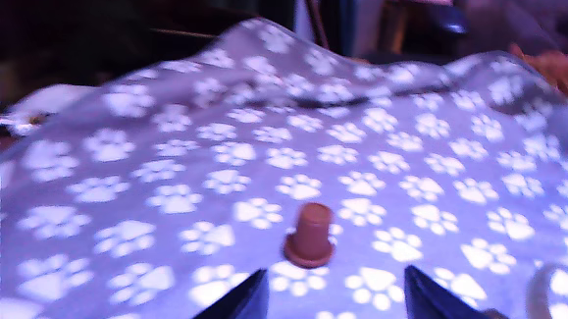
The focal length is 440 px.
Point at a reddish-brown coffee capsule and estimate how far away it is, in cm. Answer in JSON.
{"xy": [308, 248], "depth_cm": 25.8}
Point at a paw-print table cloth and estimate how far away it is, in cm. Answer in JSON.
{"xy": [164, 188], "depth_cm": 31.4}
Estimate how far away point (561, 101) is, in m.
0.415
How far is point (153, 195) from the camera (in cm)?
30.7
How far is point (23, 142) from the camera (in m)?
0.301
